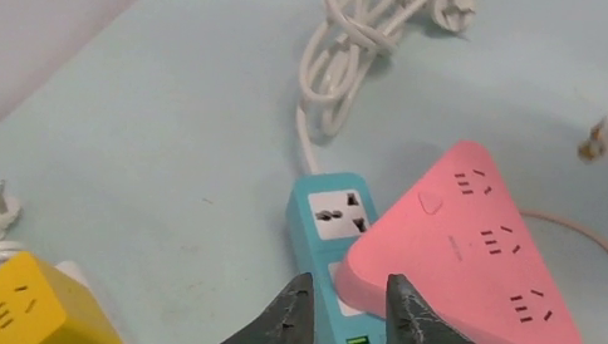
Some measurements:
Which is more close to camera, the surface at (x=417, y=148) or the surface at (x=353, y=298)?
surface at (x=353, y=298)

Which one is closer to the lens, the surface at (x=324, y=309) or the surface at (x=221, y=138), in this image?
surface at (x=324, y=309)

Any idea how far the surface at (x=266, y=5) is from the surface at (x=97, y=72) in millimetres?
169

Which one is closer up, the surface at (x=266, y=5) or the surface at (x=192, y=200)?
surface at (x=192, y=200)

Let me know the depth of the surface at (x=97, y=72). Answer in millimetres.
528

